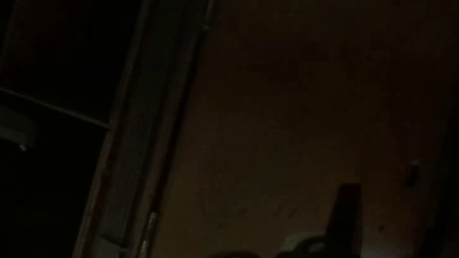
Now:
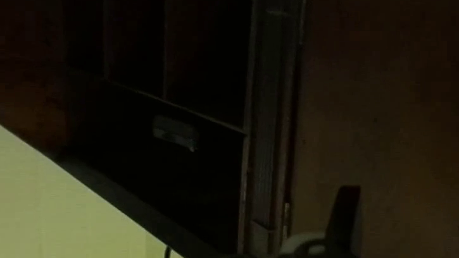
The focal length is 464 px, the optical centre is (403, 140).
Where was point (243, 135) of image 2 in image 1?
[106, 129]
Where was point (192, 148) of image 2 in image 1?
[24, 146]
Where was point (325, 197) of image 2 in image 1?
[210, 203]
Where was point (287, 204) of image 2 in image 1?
[154, 214]
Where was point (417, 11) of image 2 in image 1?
[353, 1]
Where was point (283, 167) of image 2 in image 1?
[156, 168]
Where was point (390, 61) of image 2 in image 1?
[316, 50]
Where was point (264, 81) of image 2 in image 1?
[149, 67]
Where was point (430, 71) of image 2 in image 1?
[361, 61]
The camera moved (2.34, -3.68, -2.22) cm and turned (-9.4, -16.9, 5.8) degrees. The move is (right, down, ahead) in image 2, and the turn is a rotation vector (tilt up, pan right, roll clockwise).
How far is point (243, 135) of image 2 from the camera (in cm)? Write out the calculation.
Same point in image 1: (106, 129)
Lens distortion: small
Corrected for the turn = (106, 129) rotated by (9.4, 16.9, -5.8) degrees = (267, 78)
Shift in y = 78 - 135 = -57 px
Pixels from centre = 78 - 140 = -62 px
Depth = (focal length * move down - pixels from centre * move ahead) / shift = (464 * (-3.68) - (-62) * (-2.22)) / (-57) = (-1707.52 - 137.64) / (-57) = -1845.16 / (-57) = 32.4 cm
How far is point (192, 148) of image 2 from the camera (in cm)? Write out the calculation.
Same point in image 1: (24, 146)
Lens distortion: small
Corrected for the turn = (24, 146) rotated by (9.4, 16.9, -5.8) degrees = (210, 100)
Shift in y = 100 - 148 = -48 px
Pixels from centre = 100 - 140 = -40 px
Depth = (focal length * move down - pixels from centre * move ahead) / shift = (464 * (-3.68) - (-40) * (-2.22)) / (-48) = (-1707.52 - 88.8) / (-48) = -1796.32 / (-48) = 37.4 cm
